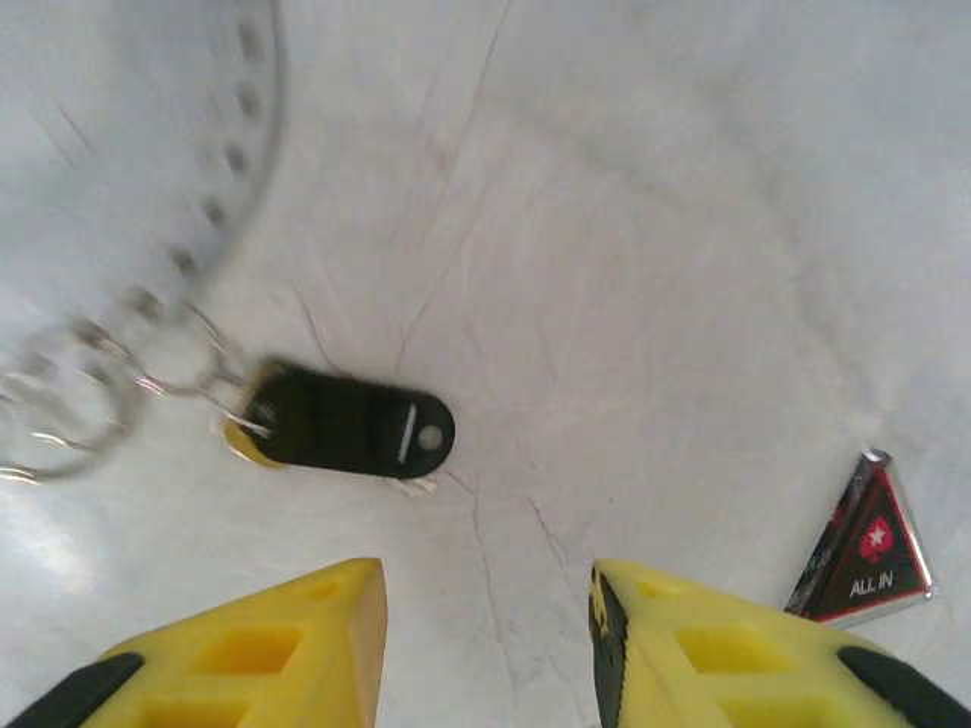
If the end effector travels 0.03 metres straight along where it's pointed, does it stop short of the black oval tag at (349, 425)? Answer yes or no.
yes

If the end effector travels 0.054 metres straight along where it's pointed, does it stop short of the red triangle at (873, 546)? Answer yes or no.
yes

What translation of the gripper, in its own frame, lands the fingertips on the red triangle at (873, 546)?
134 millimetres to the right, then 73 millimetres down, then 88 millimetres forward

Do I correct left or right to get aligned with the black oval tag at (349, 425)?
left

